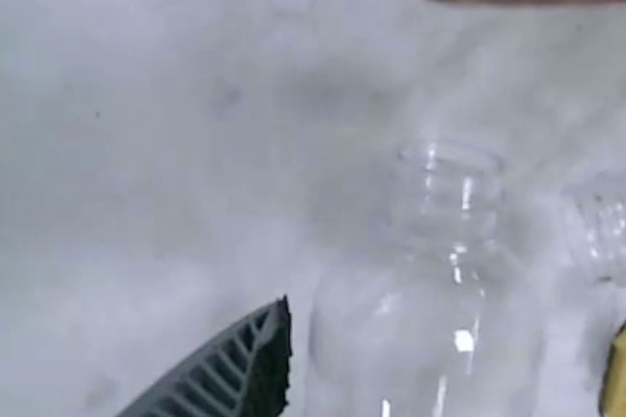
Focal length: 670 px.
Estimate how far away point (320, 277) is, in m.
0.14
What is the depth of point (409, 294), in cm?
13.4
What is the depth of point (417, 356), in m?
0.14
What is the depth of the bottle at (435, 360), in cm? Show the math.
True size ≈ 4.9 cm
Edge pixels: (309, 356), (537, 365)
Size in the image = √((537 - 309)² + (365 - 356)²) = 228 px
Depth = focal length × true size / size in the image = 670 × 4.9 / 228 = 14.4 cm
